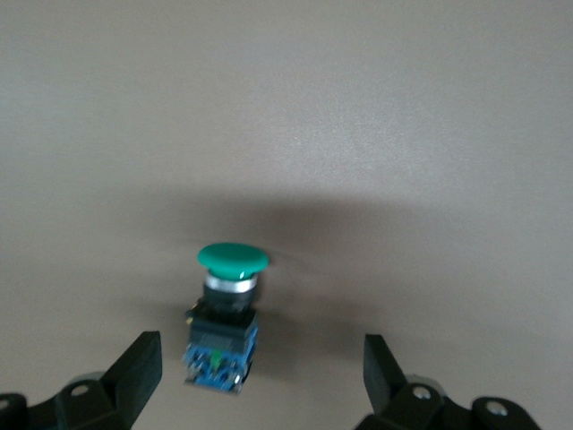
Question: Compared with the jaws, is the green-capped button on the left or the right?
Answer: left

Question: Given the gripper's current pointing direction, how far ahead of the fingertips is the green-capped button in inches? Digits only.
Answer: 1.1

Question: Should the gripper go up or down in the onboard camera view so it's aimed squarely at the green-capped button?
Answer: up

